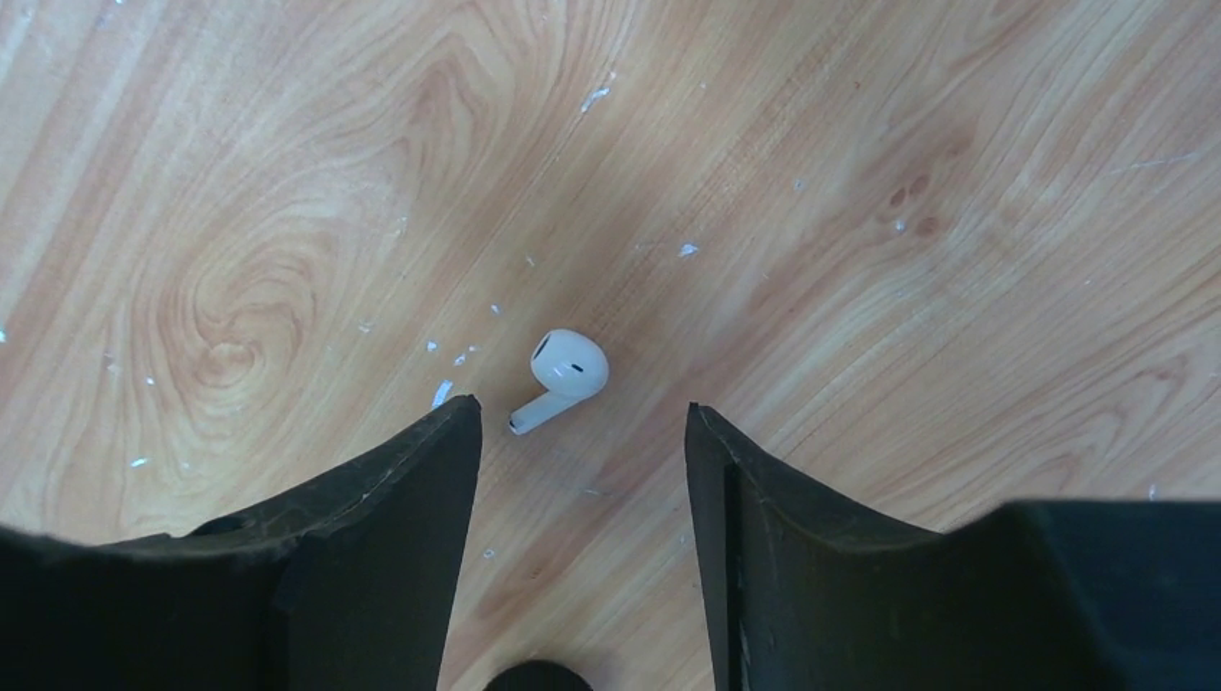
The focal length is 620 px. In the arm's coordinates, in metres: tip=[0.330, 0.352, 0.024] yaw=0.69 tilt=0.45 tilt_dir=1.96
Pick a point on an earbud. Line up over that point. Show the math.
Earbud: at (570, 366)
Going straight down, the gripper lands at: (577, 404)
Offset right in the picture ≈ -0.001 m
Offset up in the picture ≈ 0.015 m
Picture right, in the arm's axes = (cos(yaw), sin(yaw)) = (cos(0.69), sin(0.69)) = (0.771, 0.637)
Picture up, in the arm's axes = (-sin(yaw), cos(yaw)) = (-0.637, 0.771)
Move = offset right × picture right + offset up × picture up = -0.001 × (0.771, 0.637) + 0.015 × (-0.637, 0.771) = (-0.010, 0.011) m
Goal = tip + move = (0.330, 0.352) + (-0.010, 0.011) = (0.320, 0.363) m
Length of the move = √((-0.010)² + 0.011²) = 0.015 m
Already lined up (within 0.02 m)? 0.015 < 0.02, so yes
